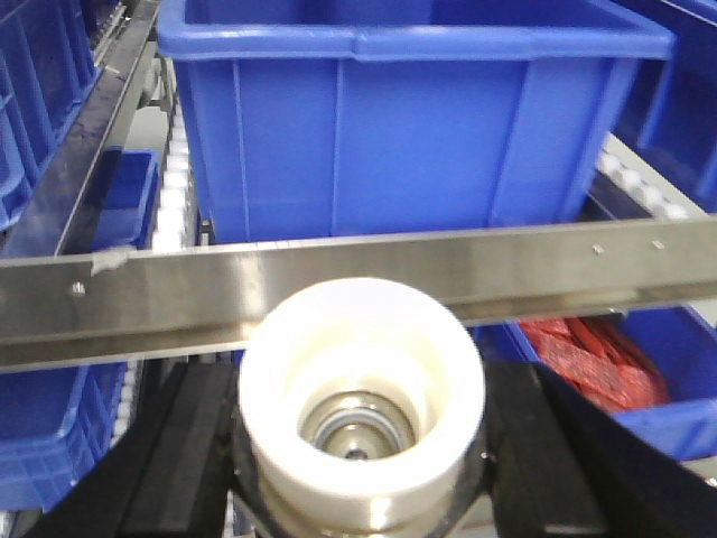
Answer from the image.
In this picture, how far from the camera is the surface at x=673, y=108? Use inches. 21.6 in
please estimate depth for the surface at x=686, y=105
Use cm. 53.2 cm
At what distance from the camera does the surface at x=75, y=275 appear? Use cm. 39.0 cm
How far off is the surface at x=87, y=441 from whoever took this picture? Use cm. 79.1 cm
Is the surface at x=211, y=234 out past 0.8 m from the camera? No
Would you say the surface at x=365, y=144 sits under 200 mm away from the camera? No
